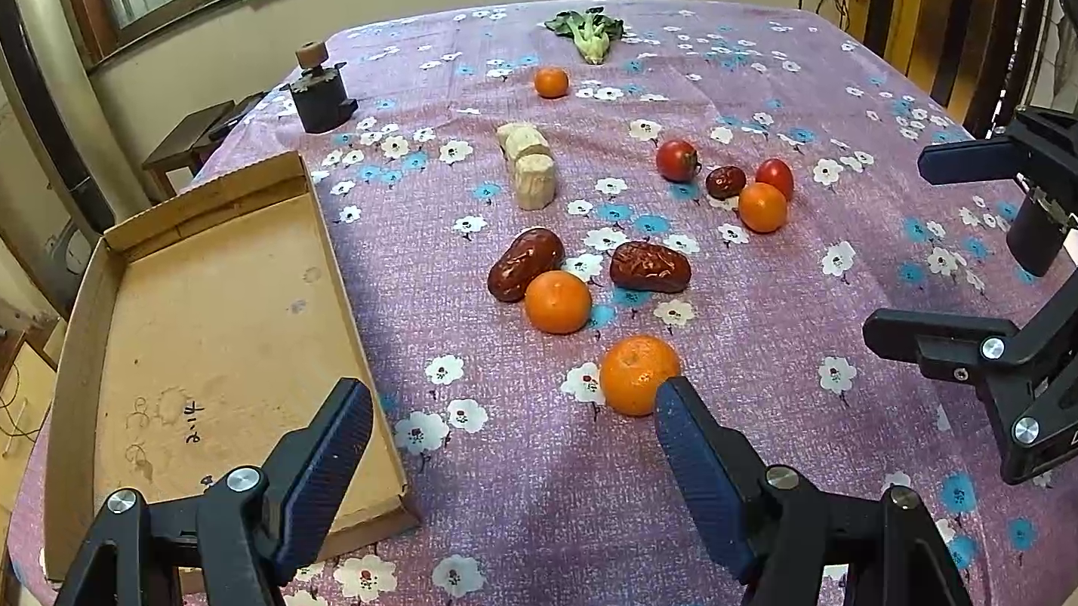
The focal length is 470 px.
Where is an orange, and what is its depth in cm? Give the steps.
Pixel: (638, 364)
Endpoints: (611, 407), (660, 339)
Apparent span = √((660 − 611)² + (407 − 339)²) = 84 px
Actual span ≈ 3.6 cm
Distance from the camera = focal length × actual span / apparent span = 470 × 3.6 / 84 = 20.1 cm
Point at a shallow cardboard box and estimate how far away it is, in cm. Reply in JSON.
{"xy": [210, 336], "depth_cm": 24.8}
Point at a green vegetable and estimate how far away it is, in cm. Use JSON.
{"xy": [592, 29], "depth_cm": 52.1}
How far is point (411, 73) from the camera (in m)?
0.531
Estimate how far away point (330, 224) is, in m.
0.332
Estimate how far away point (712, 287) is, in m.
0.247
